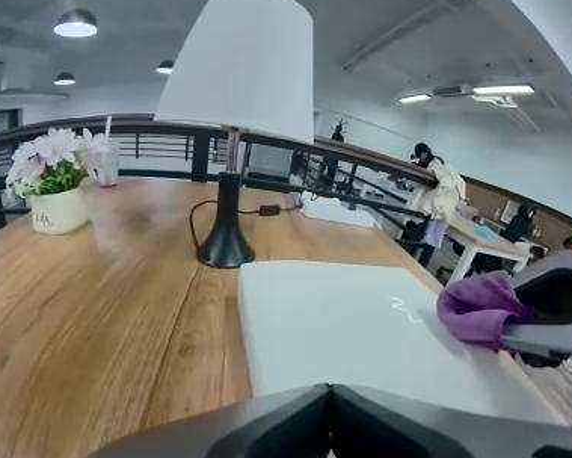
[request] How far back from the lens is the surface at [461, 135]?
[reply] Approx. 4.407 meters.
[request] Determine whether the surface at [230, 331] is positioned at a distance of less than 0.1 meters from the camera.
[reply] No.
